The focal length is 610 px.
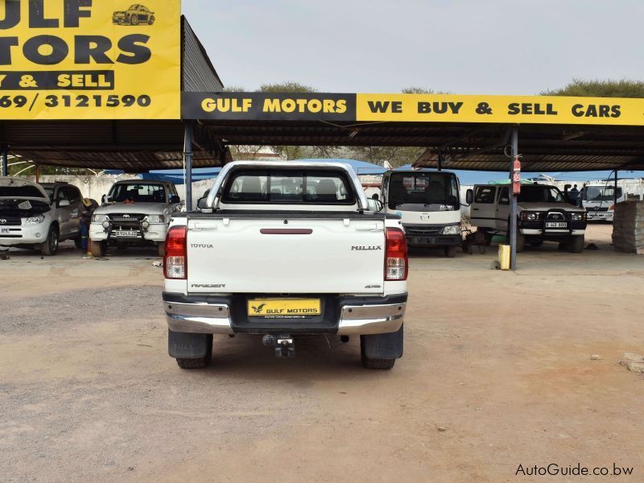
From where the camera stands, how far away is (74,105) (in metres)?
12.0

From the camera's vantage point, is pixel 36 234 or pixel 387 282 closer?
pixel 387 282

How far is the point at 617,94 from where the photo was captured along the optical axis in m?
41.9

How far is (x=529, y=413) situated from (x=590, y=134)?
42.2ft

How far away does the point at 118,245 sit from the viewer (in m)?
14.4

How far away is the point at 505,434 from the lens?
391 centimetres

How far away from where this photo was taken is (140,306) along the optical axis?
8.30m

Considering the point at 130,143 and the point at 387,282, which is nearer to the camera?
the point at 387,282

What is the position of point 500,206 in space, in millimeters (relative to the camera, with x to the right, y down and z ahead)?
(5049, -991, 17359)

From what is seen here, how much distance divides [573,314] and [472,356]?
284 centimetres

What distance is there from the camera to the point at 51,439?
12.3 feet

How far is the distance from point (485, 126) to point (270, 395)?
421 inches

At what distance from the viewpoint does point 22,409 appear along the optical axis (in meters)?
4.28

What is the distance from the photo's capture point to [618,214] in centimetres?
1730

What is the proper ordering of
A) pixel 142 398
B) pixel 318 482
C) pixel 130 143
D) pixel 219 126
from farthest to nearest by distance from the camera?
pixel 130 143 > pixel 219 126 > pixel 142 398 > pixel 318 482

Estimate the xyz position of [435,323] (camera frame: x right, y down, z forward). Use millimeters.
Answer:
(1360, 982, 7371)

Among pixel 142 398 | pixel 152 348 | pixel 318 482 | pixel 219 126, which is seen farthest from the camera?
pixel 219 126

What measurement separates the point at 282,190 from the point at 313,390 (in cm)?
258

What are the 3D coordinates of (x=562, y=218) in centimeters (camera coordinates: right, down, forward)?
(618, -59, 1577)

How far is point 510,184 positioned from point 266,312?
9584 millimetres

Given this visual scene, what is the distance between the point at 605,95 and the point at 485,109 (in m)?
33.9

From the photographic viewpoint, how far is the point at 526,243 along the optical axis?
18.8 meters

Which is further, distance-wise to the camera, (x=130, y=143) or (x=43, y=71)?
(x=130, y=143)
